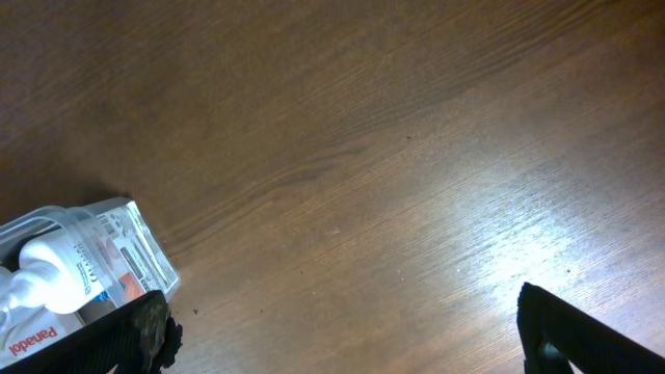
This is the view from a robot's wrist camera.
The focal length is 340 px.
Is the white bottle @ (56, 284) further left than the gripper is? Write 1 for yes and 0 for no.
1

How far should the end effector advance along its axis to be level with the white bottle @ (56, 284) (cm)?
About 12.0 cm

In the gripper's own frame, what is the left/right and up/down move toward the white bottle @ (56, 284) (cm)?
Left 20.1 cm; down 9.6 cm

